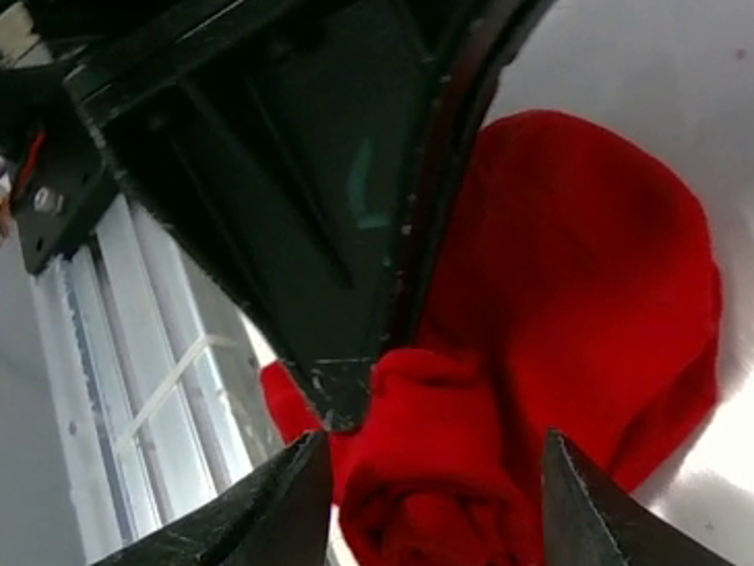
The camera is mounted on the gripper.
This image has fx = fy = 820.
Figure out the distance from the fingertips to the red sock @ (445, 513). Approx. 1.1 cm
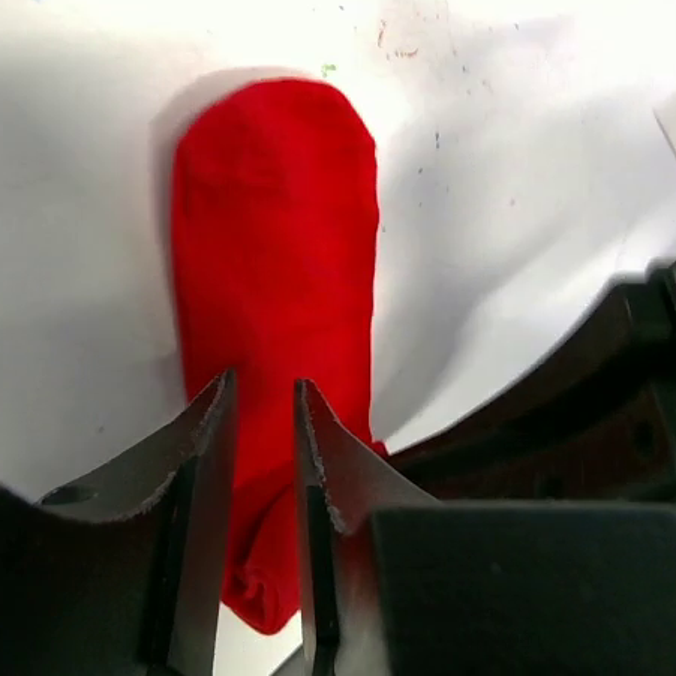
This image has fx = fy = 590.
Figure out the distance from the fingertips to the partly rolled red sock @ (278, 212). Approx. 5.9 cm
